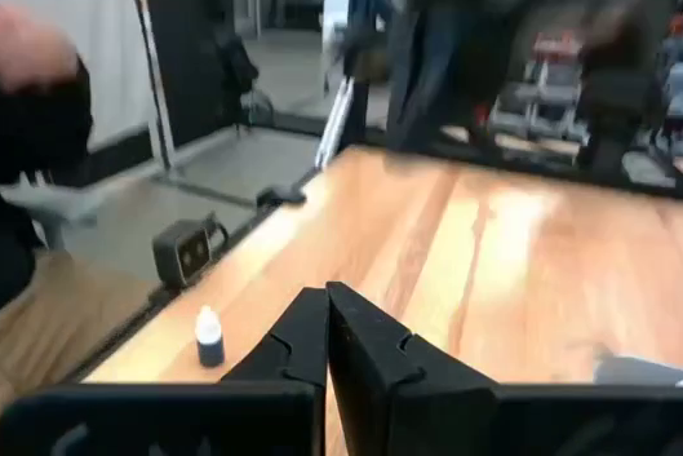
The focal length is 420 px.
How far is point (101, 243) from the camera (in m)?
1.91
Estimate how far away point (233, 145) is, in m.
3.06
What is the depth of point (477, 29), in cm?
20.5
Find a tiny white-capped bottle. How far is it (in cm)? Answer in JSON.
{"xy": [209, 328], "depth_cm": 28.8}
